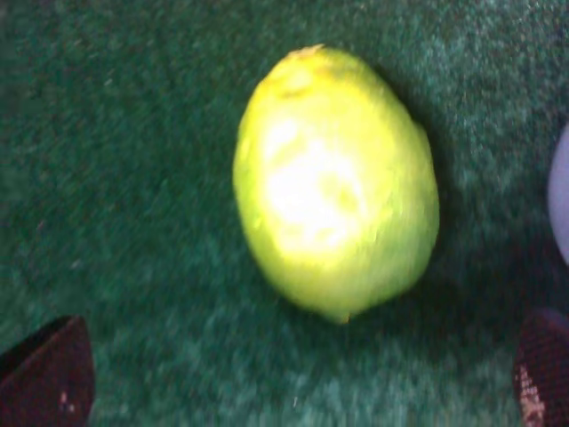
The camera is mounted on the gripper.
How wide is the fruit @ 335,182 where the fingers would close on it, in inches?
I'd put it at 2.4 inches.
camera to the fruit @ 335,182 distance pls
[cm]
It's roughly 14.6 centimeters from the lens.
